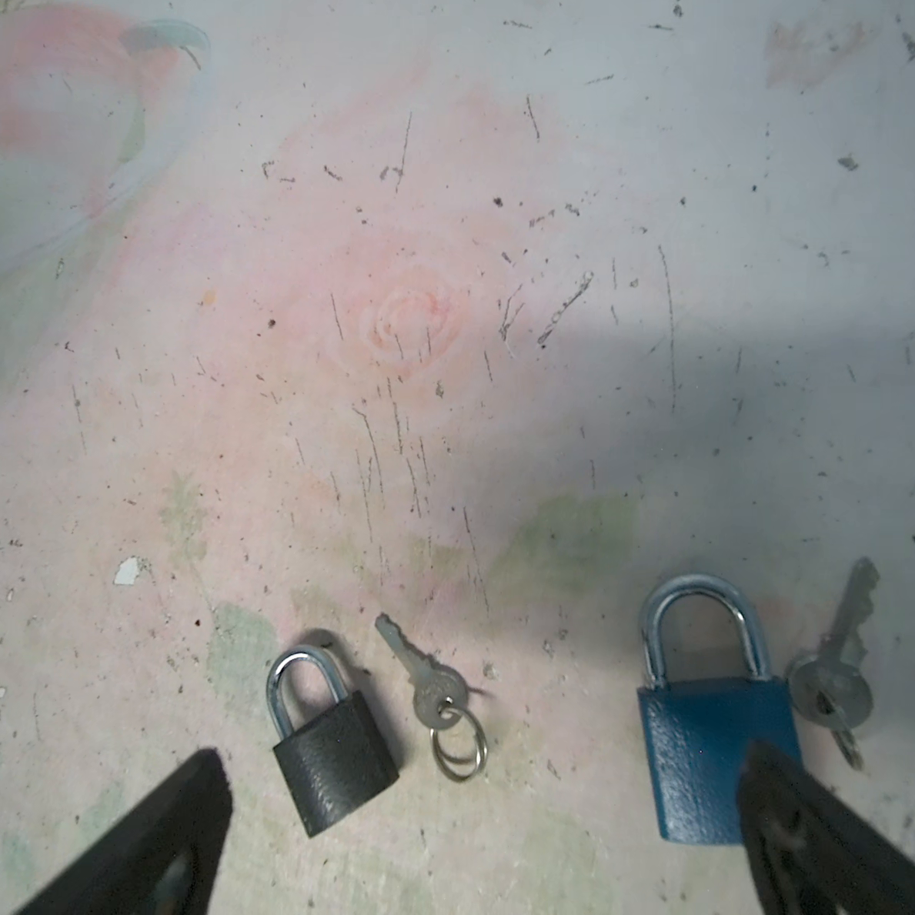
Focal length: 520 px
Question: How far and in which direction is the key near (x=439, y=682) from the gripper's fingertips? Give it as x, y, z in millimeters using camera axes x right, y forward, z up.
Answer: (-10, 71, -11)

